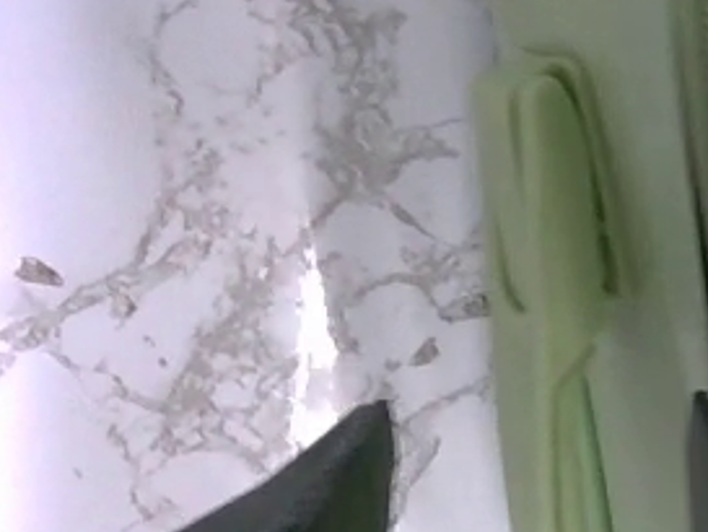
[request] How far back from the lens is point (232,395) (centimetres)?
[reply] around 25.0 centimetres
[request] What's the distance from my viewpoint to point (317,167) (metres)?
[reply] around 0.241 metres
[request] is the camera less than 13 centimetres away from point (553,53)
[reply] no
